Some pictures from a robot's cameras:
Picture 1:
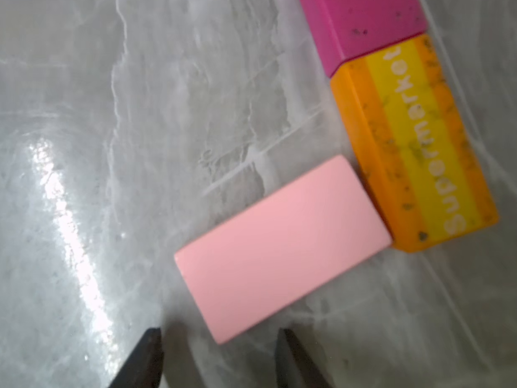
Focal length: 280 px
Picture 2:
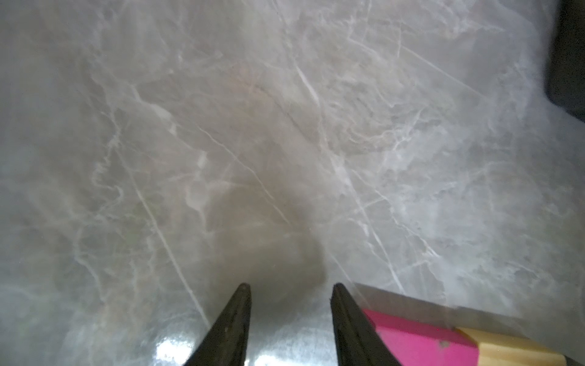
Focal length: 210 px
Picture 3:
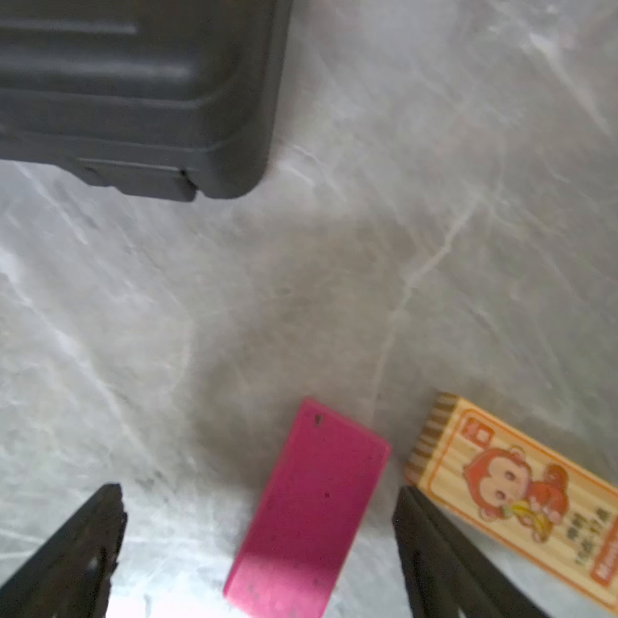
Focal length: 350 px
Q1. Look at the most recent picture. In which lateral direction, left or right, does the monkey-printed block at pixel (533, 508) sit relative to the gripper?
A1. right

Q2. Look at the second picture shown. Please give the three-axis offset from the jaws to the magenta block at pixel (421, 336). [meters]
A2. 0.064 m to the right / 0.022 m down / 0.004 m back

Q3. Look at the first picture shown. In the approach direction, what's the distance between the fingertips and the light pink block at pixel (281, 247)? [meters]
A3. 0.006 m

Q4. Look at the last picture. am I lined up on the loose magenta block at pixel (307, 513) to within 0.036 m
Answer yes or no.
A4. yes

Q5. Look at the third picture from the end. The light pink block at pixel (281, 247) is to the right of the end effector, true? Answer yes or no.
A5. yes

